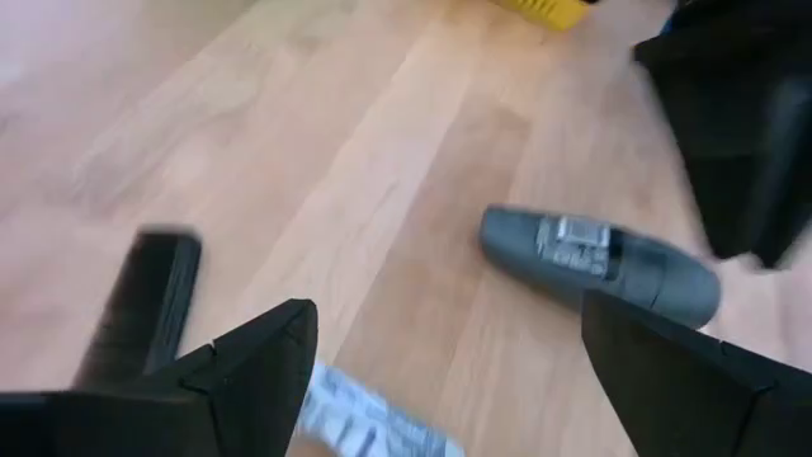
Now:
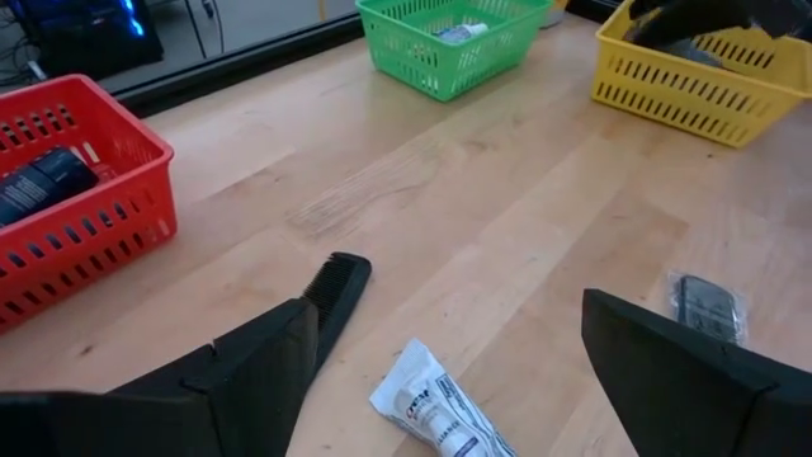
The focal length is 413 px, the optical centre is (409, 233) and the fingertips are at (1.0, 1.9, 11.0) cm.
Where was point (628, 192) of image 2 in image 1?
[476, 90]
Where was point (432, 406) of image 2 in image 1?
[319, 412]
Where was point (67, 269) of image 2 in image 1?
out of view
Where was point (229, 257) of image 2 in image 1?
out of view
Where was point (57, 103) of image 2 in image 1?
out of view
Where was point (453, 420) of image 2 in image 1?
[346, 418]
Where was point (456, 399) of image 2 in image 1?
[344, 392]
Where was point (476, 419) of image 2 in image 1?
[369, 404]
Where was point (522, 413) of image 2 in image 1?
[408, 372]
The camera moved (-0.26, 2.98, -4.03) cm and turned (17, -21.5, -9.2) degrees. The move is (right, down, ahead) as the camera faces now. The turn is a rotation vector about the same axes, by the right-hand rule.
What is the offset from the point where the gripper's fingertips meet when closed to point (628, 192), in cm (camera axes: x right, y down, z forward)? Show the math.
Same point in image 1: (476, 90)
Lens distortion: small
With the camera's turn undone = (476, 90) rotated by (-17, 21.5, 9.2) degrees = (661, 234)
Shift in y = 234 - 192 = 42 px
Pixels from centre = 234 - 233 = 1 px
Depth = (focal length · move down - pixels from centre · move ahead) / shift = (413 · 2.98 - 1 · (-4.03)) / 42 = (1230.74 - (-4.03)) / 42 = 1234.77 / 42 = 29.4 cm
Right of the camera ≈ 15.8 cm
Down from the camera ≈ -2.9 cm
From the fingertips = (right, down, depth) - fingertips = (15.8, -2.9, 29.4) - (1.0, 1.9, 11.0) = (14.8, -4.8, 18.4) cm
Would the fingertips close on that exact spot? no
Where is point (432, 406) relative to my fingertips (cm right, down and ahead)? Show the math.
Same point in image 1: (319, 412)
Lens distortion: small
With the camera's turn undone = (319, 412) rotated by (-17, 21.5, 9.2) degrees = (431, 569)
Shift in y = 569 - 406 = 163 px
Pixels from centre = 569 - 233 = 336 px
Depth = (focal length · move down - pixels from centre · move ahead) / shift = (413 · 2.98 - 336 · (-4.03)) / 163 = (1230.74 - (-1354.08)) / 163 = 2584.82 / 163 = 15.9 cm
Right of the camera = (x - centre x) · depth / focal length = (432 - 409) · 15.9 / 413 = 0.9 cm
Down from the camera = (y - centre y) · depth / focal length = (406 - 233) · 15.9 / 413 = 6.7 cm
From the fingertips = (right, down, depth) - fingertips = (0.9, 6.7, 15.9) - (1.0, 1.9, 11.0) = (-0.1, 4.8, 4.9) cm
Would the fingertips close on that exact spot? no
